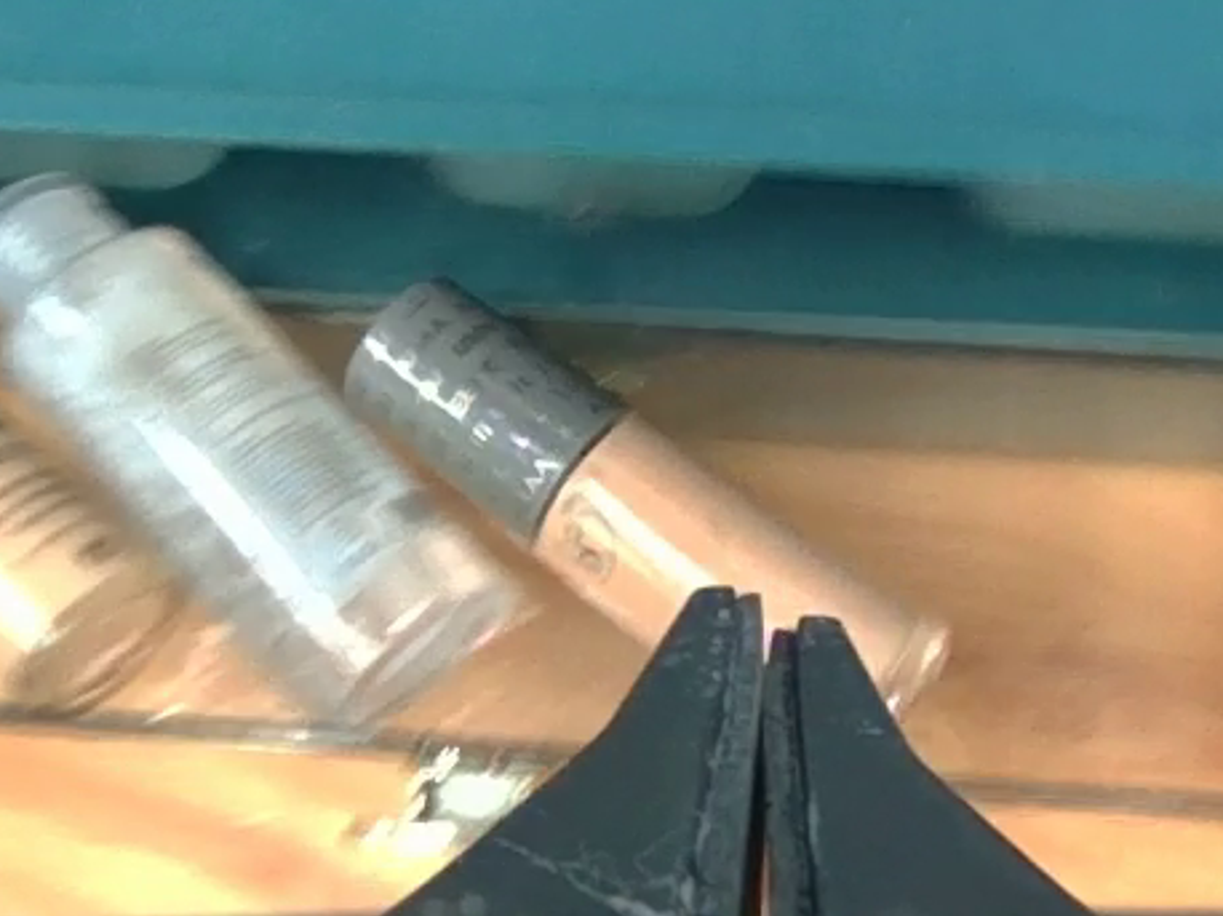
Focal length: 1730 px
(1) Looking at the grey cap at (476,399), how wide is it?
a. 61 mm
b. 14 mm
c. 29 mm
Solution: c
